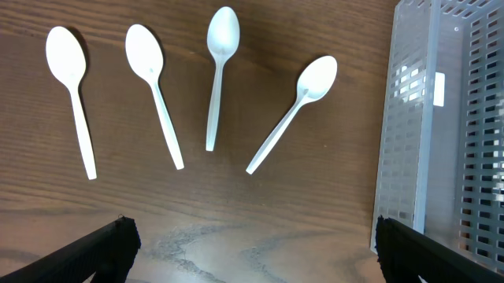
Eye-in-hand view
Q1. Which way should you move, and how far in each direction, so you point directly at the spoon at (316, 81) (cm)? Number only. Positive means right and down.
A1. +7.4, -0.3

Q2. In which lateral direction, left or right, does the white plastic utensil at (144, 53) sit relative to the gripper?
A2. left

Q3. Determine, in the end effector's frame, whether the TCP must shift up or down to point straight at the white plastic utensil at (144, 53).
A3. up

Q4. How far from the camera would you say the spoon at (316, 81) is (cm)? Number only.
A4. 30.6

